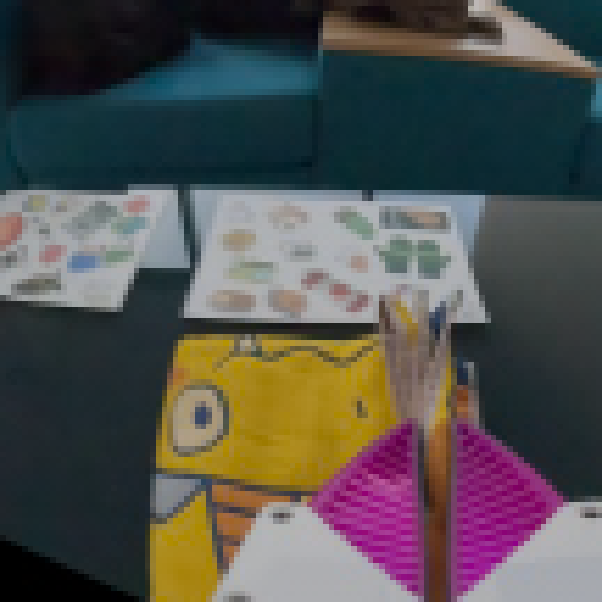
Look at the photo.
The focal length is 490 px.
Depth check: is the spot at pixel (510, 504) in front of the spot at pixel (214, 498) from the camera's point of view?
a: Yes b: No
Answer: a
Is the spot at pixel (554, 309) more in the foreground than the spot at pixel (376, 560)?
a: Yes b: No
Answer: b
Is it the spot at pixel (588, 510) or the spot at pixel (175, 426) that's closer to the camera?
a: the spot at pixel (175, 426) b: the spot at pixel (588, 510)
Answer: b
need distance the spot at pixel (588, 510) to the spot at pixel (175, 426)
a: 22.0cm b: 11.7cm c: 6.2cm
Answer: a
